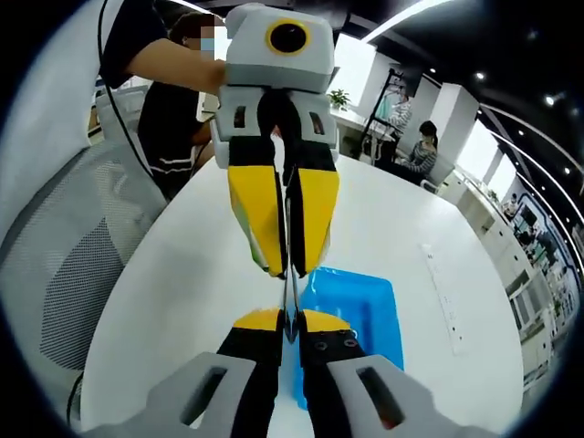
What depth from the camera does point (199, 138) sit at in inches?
25.14

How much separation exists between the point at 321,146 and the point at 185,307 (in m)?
0.23

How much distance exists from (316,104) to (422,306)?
0.37 m

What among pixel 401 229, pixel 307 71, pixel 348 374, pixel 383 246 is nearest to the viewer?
pixel 348 374

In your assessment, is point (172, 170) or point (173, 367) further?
point (172, 170)

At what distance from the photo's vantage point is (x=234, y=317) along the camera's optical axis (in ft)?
0.68

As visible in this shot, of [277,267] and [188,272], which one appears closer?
[277,267]

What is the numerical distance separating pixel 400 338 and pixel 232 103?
0.922 ft

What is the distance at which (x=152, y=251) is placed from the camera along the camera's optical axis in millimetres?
231

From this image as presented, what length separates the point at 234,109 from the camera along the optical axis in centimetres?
9.9

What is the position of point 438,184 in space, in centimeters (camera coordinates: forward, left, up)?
(180.6, -174.7, 46.2)

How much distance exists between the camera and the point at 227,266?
25.6cm

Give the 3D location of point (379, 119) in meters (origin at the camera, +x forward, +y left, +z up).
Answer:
(1.539, -0.833, 1.009)

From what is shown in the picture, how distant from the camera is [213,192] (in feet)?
1.20

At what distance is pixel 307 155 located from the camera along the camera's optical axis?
9.5 centimetres

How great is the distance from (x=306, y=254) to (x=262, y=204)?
0.086 feet

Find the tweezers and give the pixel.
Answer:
(290, 302)

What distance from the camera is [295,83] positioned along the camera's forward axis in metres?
0.11
